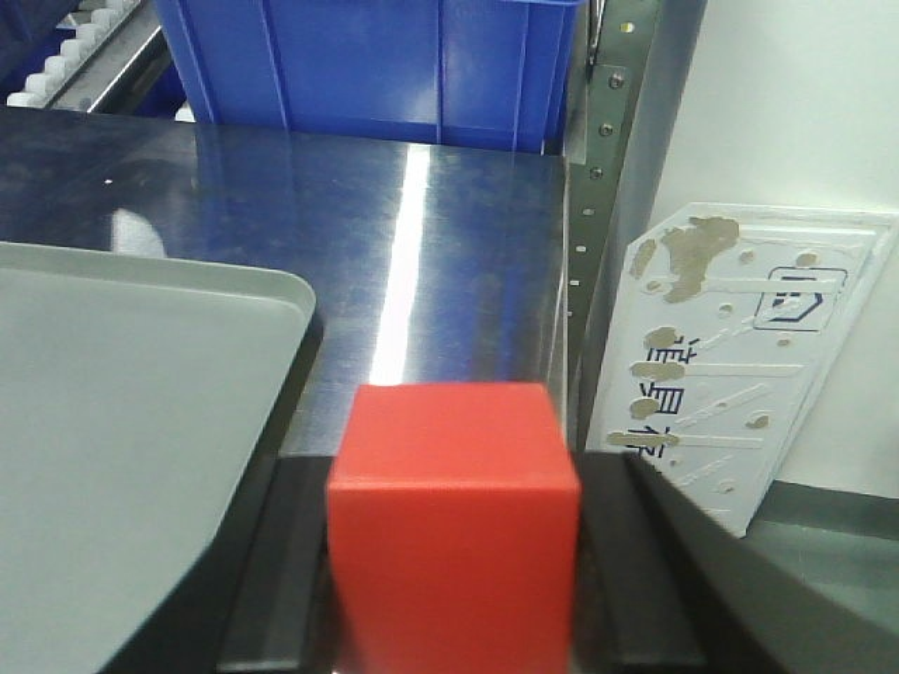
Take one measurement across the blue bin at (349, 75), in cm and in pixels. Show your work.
Physical size ≈ 31.6 cm
Opposite edges: (181, 75), (565, 75)
Size in the image = 565 - 181 = 384 px
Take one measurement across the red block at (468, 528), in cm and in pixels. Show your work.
Physical size ≈ 3.1 cm
Opposite edges: (329, 528), (576, 528)
Size in the image = 576 - 329 = 247 px
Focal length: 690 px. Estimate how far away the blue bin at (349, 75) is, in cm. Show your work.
Distance = focal length · physical size / size in the image = 690 · 31.6 / 384 = 56.8 cm
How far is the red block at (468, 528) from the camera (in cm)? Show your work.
Distance = focal length · physical size / size in the image = 690 · 3.1 / 247 = 8.7 cm
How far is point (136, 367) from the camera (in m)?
0.372
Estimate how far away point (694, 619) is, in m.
0.074
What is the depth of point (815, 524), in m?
1.155
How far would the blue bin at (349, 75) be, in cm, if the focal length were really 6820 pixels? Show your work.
Distance = focal length · physical size / size in the image = 6820 · 31.6 / 384 = 561.2 cm
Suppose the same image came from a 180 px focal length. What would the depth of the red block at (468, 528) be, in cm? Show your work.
Distance = focal length · physical size / size in the image = 180 · 3.1 / 247 = 2.3 cm
